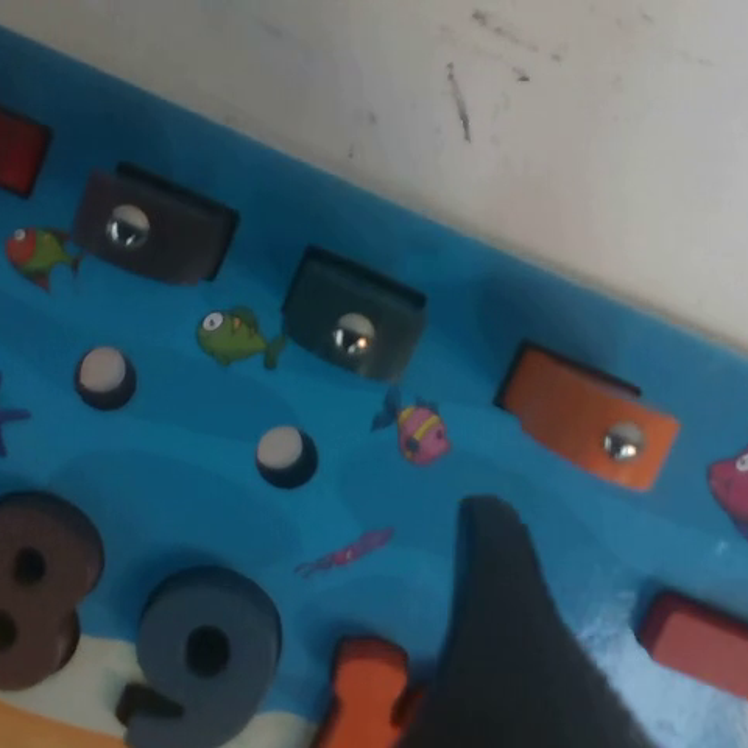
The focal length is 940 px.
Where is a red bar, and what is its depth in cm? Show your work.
Pixel: (720, 656)
Edges: (714, 684), (740, 622)
Apparent span = sqrt((740 - 714)^2 + (684 - 622)^2) = 67 px
Actual span: about 1.4 cm
Distance from the camera = focal length * actual span / apparent span = 940 * 1.4 / 67 = 19.6 cm
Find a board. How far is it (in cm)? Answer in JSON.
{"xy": [184, 452], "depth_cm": 19.3}
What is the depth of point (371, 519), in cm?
19.4
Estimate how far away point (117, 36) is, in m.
0.18
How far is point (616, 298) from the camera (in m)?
0.19
